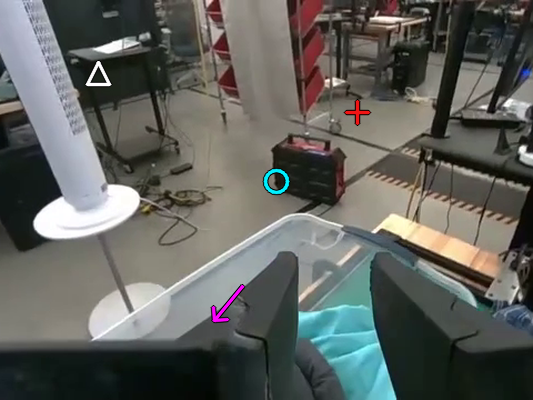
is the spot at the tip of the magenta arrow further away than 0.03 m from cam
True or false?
true
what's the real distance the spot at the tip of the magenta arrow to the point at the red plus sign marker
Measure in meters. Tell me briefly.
That's roughly 4.45 m.
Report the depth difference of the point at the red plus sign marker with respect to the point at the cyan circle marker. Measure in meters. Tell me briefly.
The point at the red plus sign marker sits 1.38 m further back.
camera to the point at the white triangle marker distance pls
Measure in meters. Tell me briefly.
About 3.15 m.
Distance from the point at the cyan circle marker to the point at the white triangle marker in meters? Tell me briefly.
Around 1.77 m.
